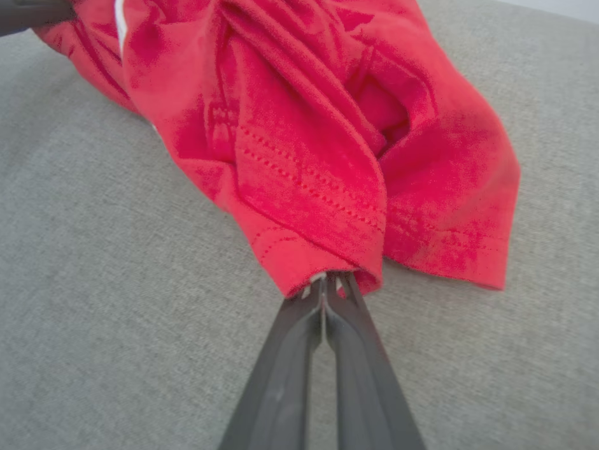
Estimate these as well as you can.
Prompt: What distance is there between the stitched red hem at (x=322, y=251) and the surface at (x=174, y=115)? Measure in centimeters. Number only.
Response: 7.3

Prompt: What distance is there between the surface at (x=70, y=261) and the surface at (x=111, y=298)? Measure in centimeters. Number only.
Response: 2.9

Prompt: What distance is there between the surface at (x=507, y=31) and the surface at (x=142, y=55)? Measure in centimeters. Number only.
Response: 22.2

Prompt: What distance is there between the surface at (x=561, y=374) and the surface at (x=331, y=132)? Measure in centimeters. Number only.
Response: 11.2

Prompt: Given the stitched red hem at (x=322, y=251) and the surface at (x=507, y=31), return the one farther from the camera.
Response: surface at (x=507, y=31)

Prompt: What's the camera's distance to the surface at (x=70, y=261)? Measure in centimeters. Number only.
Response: 14.5

